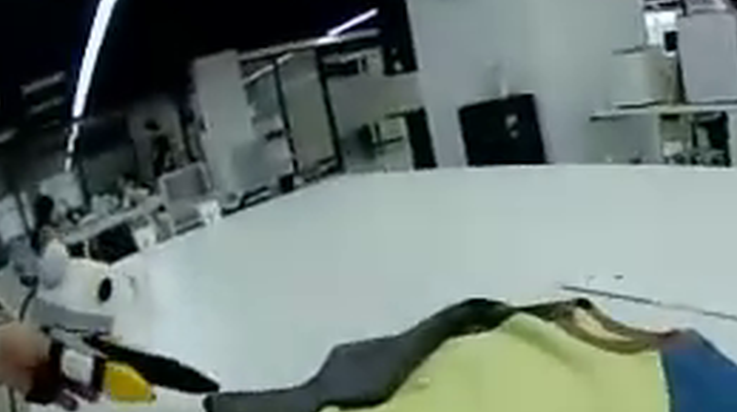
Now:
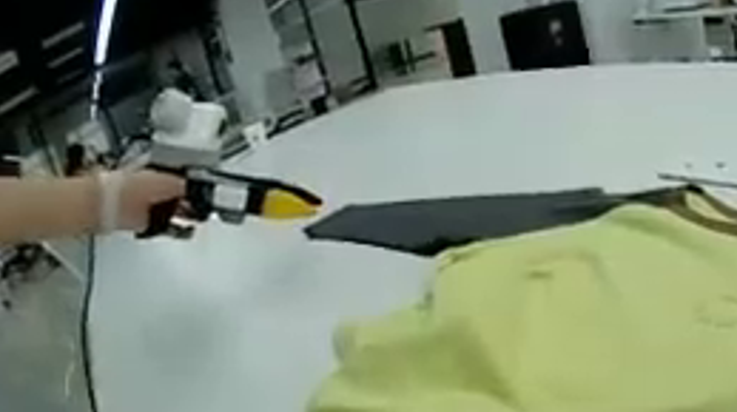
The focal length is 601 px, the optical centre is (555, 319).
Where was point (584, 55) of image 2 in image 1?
[538, 150]
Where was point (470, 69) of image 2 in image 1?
[429, 159]
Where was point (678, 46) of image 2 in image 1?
[632, 143]
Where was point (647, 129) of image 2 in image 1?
[564, 236]
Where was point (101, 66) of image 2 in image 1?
[78, 119]
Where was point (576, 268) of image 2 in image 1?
[454, 381]
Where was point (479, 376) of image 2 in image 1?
out of view
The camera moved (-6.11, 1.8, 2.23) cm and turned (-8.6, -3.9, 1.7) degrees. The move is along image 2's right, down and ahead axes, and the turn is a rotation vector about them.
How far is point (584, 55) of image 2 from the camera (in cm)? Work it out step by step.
In image 1: (538, 150)
Lens distortion: too large to triangulate
Depth by eye ≈ 268.6 cm
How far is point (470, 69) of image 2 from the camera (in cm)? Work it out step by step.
In image 1: (429, 159)
Lens distortion: too large to triangulate
Depth by eye ≈ 338.6 cm
